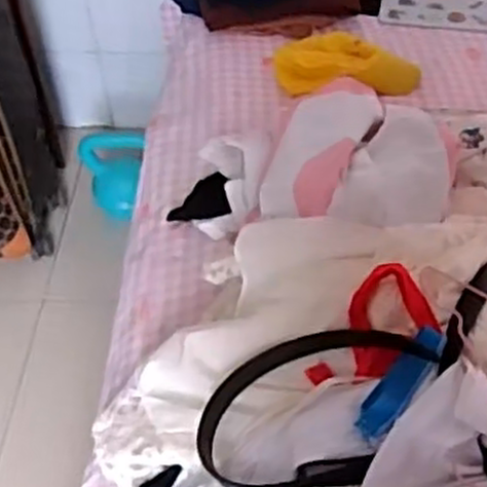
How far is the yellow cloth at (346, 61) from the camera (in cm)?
147.6
